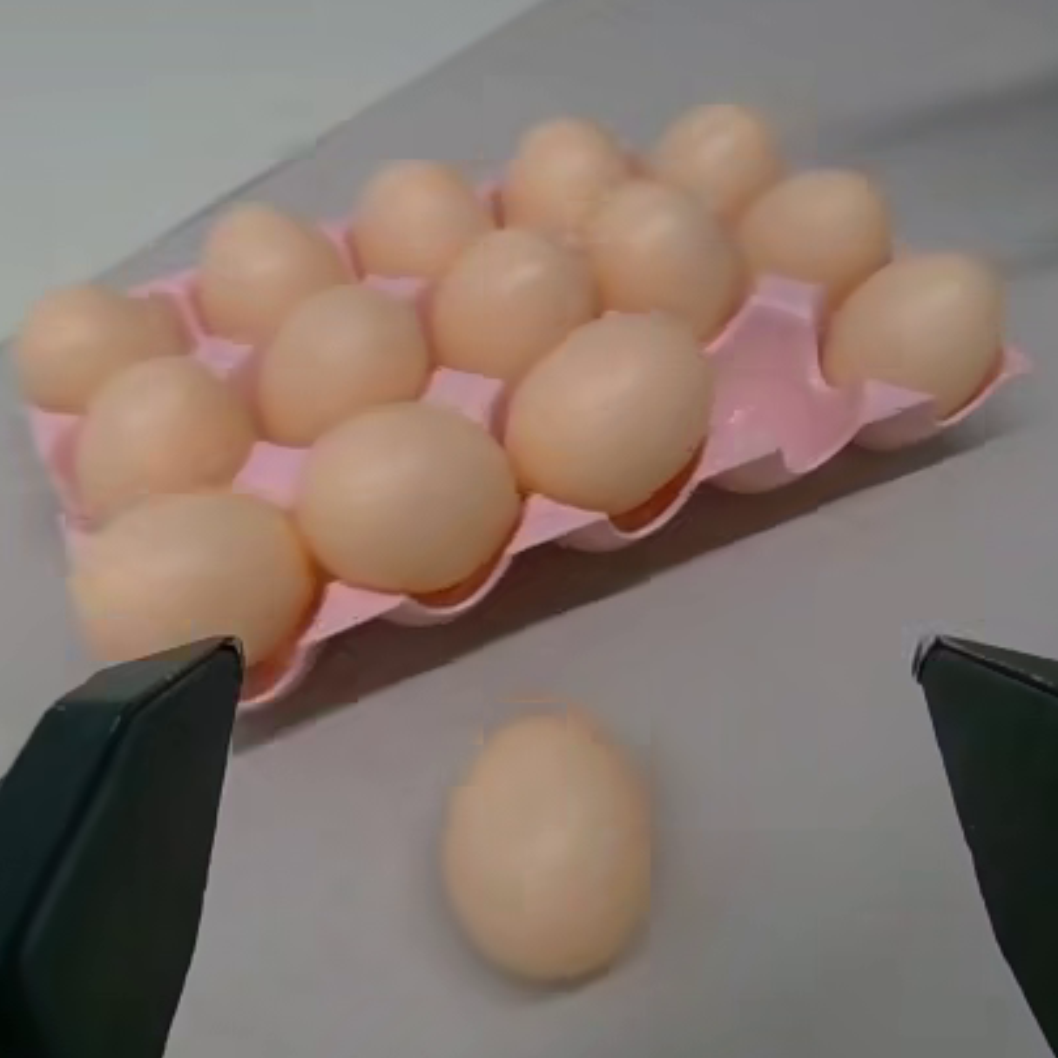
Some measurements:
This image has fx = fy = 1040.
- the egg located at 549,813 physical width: 3.5 cm.
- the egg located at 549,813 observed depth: 16.5 cm.
